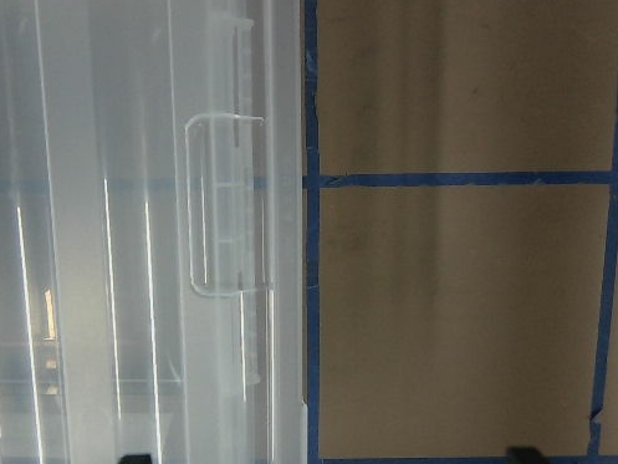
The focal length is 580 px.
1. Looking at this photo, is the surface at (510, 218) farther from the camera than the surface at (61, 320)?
yes
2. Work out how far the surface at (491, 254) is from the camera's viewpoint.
Around 46.9 cm.
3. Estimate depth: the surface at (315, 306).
Approximately 46.9 cm.
